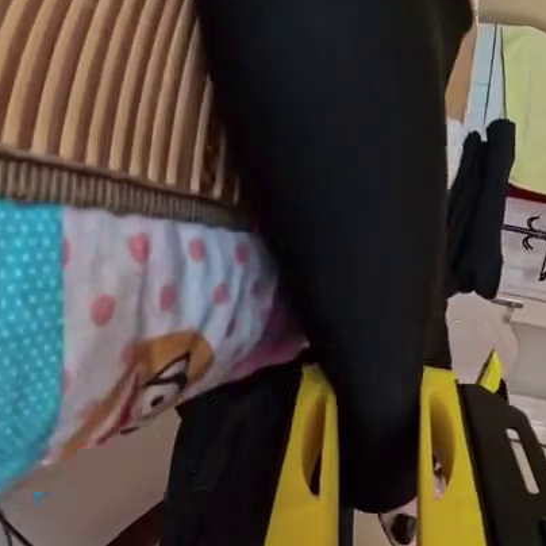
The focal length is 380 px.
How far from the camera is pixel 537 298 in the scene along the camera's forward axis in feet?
6.717

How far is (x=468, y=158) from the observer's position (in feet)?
2.735

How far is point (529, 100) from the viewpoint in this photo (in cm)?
184.8

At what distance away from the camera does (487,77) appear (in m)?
1.916

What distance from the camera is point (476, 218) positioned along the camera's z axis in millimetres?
784

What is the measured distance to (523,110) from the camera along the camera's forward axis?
1856 millimetres
